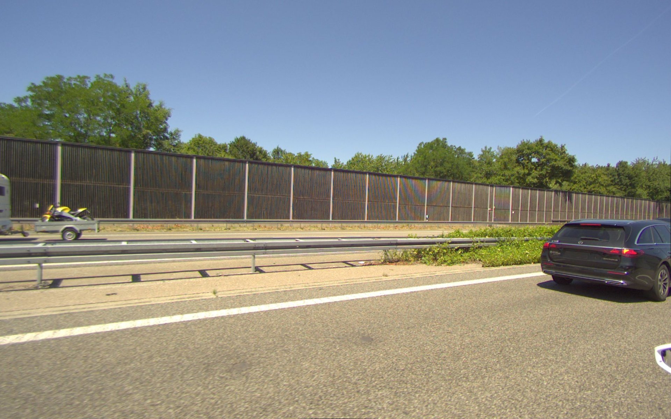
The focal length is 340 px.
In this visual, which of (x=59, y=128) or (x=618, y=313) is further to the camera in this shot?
(x=59, y=128)

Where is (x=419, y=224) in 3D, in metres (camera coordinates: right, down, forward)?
(8.58, 1.26, 36.08)

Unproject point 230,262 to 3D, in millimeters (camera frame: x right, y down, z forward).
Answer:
(-2813, 1275, 8999)

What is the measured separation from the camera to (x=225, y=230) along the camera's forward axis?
21982 millimetres

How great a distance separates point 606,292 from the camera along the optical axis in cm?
541

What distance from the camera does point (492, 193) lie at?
44.4m

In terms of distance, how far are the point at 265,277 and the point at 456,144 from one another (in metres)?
52.3

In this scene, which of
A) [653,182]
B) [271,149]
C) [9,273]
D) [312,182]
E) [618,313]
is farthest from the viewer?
[653,182]

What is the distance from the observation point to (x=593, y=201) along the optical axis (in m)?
57.1

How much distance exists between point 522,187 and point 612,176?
3078 centimetres

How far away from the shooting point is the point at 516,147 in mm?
52601

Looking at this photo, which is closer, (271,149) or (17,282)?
(17,282)

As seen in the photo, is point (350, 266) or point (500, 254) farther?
point (350, 266)

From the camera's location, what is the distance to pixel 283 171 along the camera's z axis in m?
29.8

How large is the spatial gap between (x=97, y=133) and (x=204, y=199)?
37.4ft

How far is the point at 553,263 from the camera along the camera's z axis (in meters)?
5.00

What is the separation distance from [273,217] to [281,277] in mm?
19879

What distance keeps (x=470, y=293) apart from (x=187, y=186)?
79.0ft

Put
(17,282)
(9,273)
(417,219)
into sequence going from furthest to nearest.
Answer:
(417,219)
(9,273)
(17,282)

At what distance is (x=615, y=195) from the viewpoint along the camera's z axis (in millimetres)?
61246

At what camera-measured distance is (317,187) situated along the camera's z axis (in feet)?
103

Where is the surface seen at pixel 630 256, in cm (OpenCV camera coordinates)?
(501, 73, 590)

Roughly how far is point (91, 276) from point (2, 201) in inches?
395
